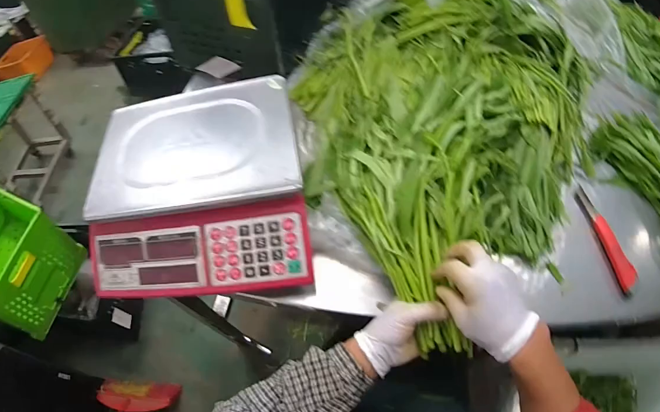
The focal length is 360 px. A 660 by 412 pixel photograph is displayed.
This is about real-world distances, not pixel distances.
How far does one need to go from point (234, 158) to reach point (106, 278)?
0.24 metres

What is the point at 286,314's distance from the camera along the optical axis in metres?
1.30

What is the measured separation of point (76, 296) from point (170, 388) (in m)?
0.55

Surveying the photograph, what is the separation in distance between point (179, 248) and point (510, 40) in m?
0.66

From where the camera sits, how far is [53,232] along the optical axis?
35.02 inches

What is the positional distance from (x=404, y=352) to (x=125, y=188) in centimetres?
39.8

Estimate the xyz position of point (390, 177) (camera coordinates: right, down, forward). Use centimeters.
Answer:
(7.3, -3.3, 43.2)

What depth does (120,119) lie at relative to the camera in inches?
18.70

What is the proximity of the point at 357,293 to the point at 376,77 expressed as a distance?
373 mm

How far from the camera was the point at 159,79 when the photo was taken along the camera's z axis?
1.63 meters

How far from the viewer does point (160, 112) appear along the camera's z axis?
47.7 centimetres

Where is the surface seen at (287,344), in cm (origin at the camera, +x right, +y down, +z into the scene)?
(-12.8, 47.7, 115.7)

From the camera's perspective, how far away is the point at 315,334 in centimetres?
121.3

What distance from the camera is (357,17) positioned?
677mm

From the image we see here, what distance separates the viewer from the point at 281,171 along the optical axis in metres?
0.42

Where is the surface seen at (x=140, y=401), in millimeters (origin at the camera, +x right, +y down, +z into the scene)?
(-616, 725, 1005)

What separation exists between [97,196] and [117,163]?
0.189ft

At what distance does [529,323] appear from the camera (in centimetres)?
29.3
